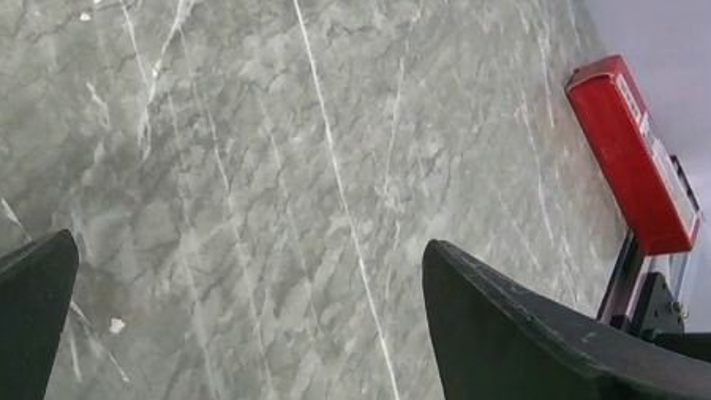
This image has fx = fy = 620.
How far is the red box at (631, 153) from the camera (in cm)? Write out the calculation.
True size ≈ 19.1 cm
Edges: (587, 66), (680, 250)
Size in pixels = √((680 − 587)² + (250 − 66)²) = 206 px
Depth = focal length × true size / size in pixels = 620 × 19.1 / 206 = 57.5 cm
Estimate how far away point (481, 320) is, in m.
0.110
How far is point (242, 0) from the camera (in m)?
0.306
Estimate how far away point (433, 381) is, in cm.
34.0
